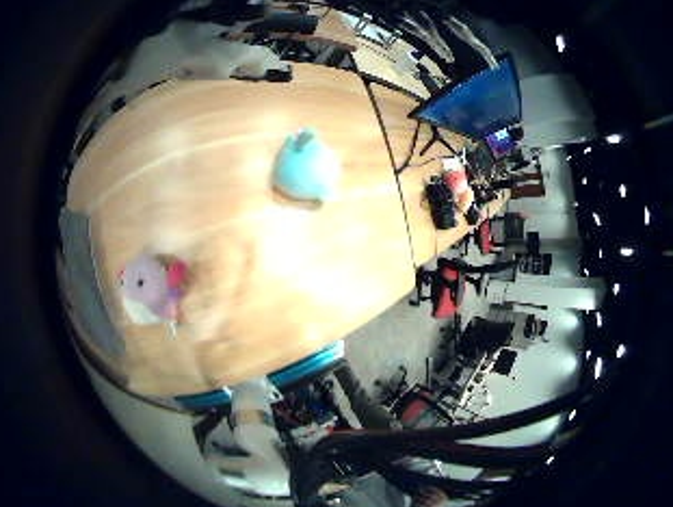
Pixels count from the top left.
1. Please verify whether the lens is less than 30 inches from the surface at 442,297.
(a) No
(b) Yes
(a) No
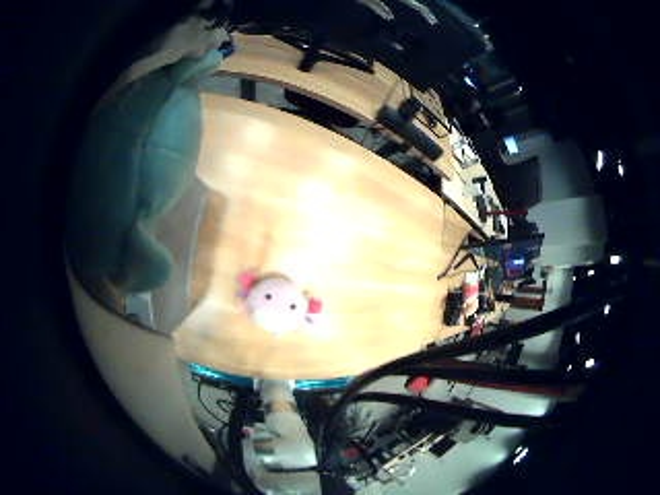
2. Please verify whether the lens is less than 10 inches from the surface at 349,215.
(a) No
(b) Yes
(a) No
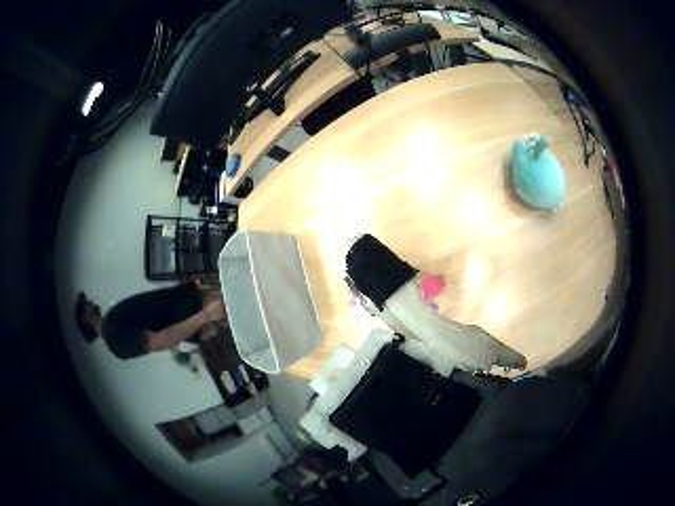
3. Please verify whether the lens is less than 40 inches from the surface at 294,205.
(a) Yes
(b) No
(a) Yes
